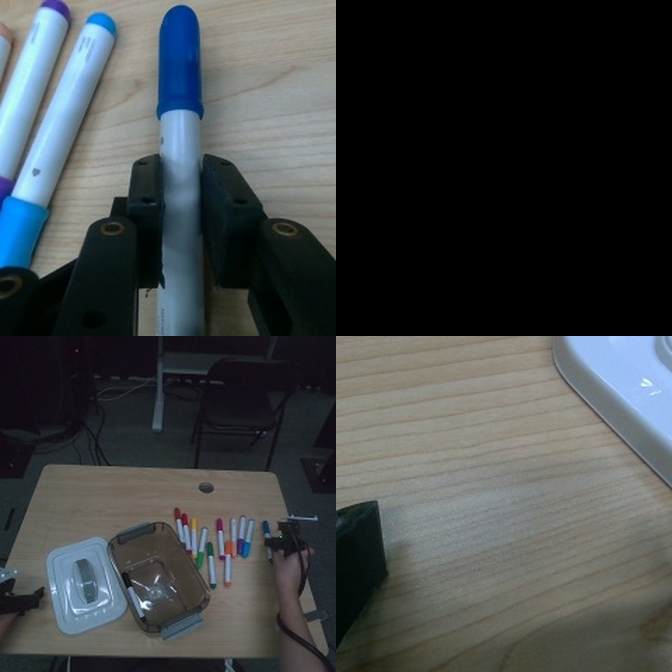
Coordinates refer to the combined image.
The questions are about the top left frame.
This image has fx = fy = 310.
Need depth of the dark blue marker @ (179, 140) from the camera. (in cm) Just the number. 9.5
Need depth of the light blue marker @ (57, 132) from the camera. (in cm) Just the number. 12.2
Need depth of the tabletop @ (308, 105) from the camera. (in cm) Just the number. 12.4
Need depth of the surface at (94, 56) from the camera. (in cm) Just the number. 13.1
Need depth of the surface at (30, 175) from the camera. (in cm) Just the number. 11.5
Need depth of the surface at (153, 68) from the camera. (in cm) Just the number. 13.8
